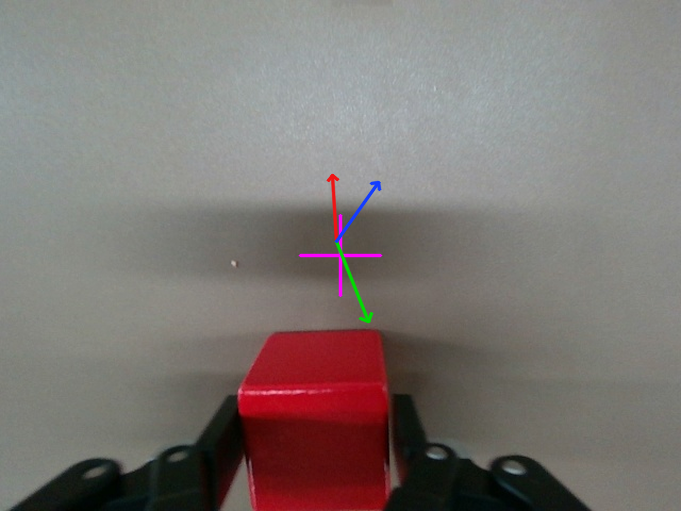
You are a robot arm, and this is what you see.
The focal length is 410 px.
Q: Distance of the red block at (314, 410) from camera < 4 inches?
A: No
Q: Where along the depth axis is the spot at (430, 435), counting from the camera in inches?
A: Close to 7.4 inches.
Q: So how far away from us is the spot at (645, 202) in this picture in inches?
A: Approximately 6.4 inches.
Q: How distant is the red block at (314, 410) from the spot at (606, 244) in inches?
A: It's about 5.3 inches.
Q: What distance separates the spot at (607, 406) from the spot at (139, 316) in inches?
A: Roughly 8.3 inches in a straight line.
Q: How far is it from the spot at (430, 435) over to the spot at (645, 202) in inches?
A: Around 5.3 inches.
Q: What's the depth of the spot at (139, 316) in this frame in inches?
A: 7.1 inches or so.
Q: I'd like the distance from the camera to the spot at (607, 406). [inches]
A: That's 7.2 inches.
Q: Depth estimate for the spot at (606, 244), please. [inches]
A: Roughly 6.6 inches from the viewpoint.
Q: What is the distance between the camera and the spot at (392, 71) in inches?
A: Maybe 6.1 inches.
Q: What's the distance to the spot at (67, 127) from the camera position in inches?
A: Depth: 6.4 inches.
